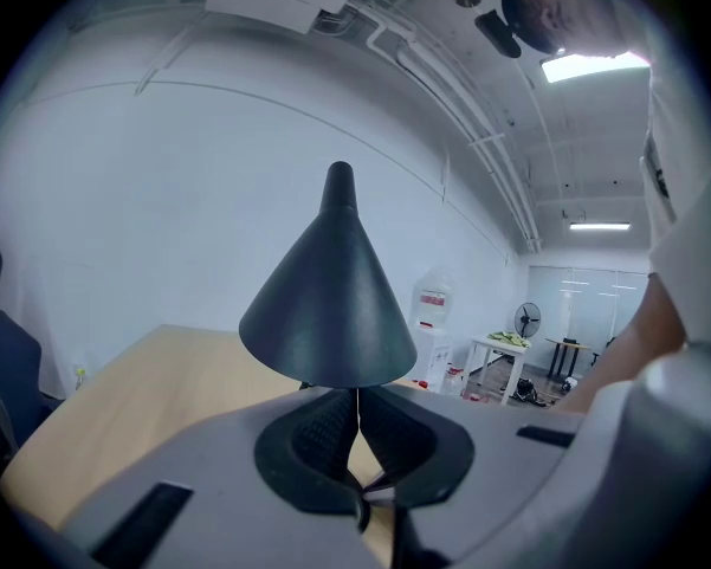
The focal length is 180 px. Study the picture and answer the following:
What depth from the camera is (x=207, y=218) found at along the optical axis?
69.6 cm

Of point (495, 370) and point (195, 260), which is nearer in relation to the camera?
point (195, 260)

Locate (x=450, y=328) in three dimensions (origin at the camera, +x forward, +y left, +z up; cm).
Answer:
(188.1, -108.5, -49.8)

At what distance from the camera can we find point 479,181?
2.231 metres

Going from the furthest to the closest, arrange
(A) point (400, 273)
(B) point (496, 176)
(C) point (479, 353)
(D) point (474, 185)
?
(C) point (479, 353)
(D) point (474, 185)
(B) point (496, 176)
(A) point (400, 273)

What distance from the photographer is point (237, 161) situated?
2.408ft

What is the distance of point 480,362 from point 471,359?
134.1 cm

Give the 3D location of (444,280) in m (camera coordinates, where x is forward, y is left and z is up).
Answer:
(1.336, -0.704, 0.030)

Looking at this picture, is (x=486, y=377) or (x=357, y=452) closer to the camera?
(x=357, y=452)

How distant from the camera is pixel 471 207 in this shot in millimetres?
2040

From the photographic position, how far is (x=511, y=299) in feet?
11.472

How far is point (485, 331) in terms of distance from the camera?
2584 mm

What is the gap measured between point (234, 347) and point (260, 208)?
2.257ft

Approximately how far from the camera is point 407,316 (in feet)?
4.816

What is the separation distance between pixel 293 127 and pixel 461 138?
8.235ft

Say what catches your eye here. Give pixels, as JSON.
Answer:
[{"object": "cone", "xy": [331, 297]}]

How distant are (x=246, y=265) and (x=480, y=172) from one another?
3436mm

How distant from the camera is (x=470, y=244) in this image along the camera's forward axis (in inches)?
80.22
